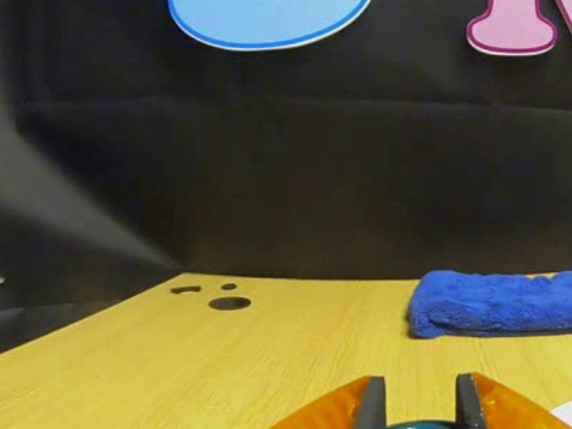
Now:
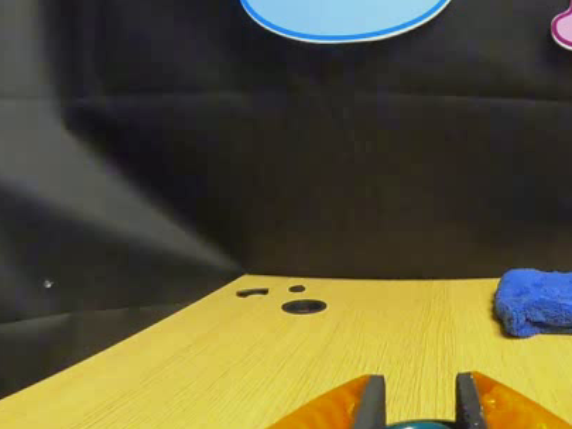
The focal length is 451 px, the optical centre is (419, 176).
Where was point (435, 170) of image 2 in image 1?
[353, 172]
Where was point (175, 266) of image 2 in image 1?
[120, 264]
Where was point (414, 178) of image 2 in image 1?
[333, 181]
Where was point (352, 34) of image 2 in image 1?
[270, 42]
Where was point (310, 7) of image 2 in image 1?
[232, 16]
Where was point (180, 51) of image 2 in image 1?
[117, 60]
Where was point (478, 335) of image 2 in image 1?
[385, 335]
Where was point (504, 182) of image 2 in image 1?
[422, 184]
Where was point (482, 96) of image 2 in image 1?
[398, 100]
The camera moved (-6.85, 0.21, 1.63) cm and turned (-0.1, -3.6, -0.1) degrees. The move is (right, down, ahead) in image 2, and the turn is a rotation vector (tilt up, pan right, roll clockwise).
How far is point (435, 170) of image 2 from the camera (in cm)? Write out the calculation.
Same point in image 1: (353, 172)
Lens distortion: small
Without the rotation = (353, 172) rotated by (0.1, 3.6, 0.1) degrees = (382, 171)
Shift in x = 382 − 435 = -53 px
Pixels from centre = 382 − 419 = -37 px
Depth = (focal length × move right − pixels from centre × move ahead) ÷ shift = (451 × (-6.85) − (-37) × 1.63) ÷ (-53) = (-3089.35 − (-60.31)) ÷ (-53) = -3029.04 ÷ (-53) = 57.2 cm
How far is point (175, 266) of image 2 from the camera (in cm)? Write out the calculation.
Same point in image 1: (120, 264)
Lens distortion: too large to triangulate
Estimated depth ≈ 58.1 cm
